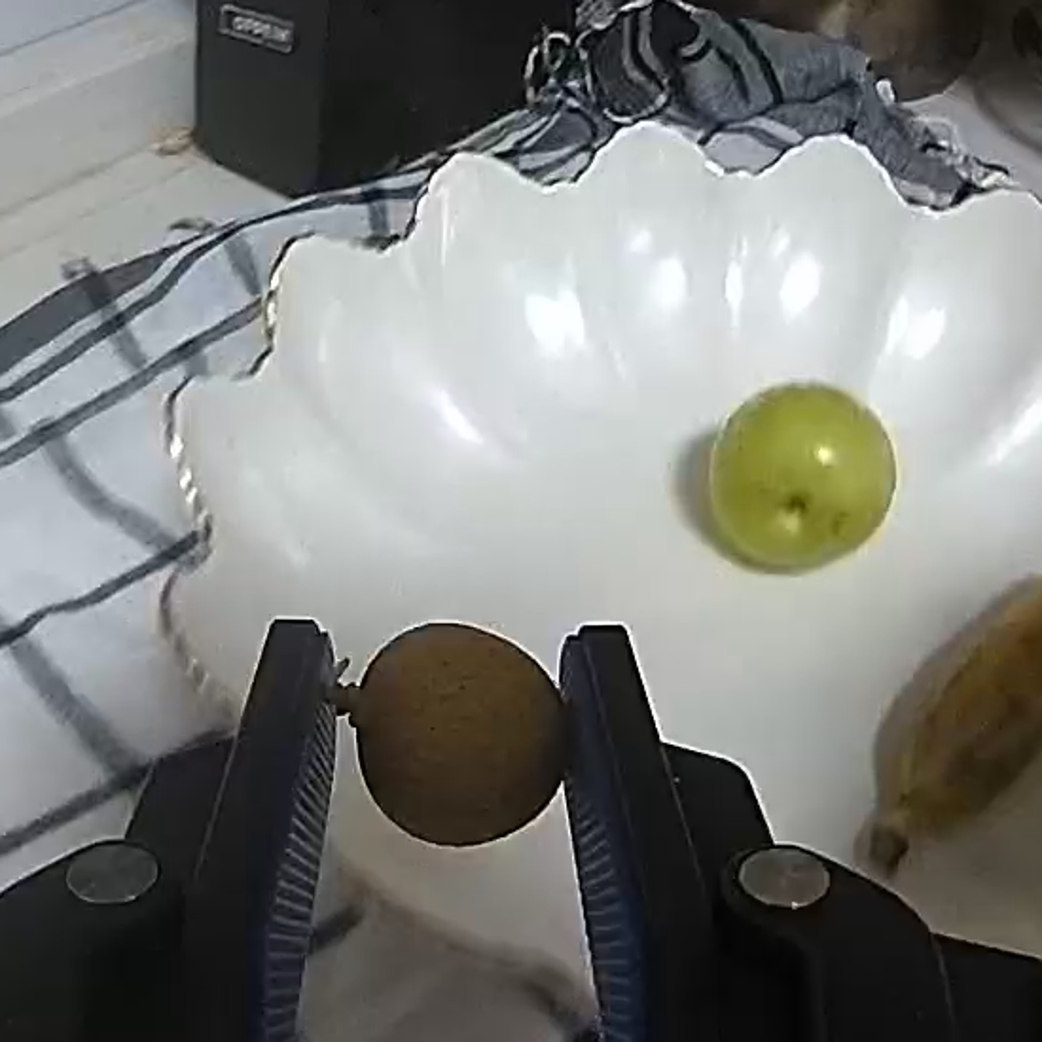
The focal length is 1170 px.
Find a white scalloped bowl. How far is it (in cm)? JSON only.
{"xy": [474, 421], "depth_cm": 33.3}
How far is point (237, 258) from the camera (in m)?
0.405
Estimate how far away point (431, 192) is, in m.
0.333
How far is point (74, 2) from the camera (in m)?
0.464
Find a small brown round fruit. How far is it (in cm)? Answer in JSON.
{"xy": [453, 713], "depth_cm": 11.0}
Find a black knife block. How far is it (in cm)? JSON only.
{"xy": [389, 29], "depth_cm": 43.5}
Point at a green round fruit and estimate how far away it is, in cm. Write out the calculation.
Pixel: (800, 465)
Endpoints: (801, 383), (801, 569)
Span in the image = 569 - 383 = 186 px
Actual span ≈ 4.7 cm
Distance from the camera = focal length · actual span / span in the image = 1170 · 4.7 / 186 = 29.6 cm
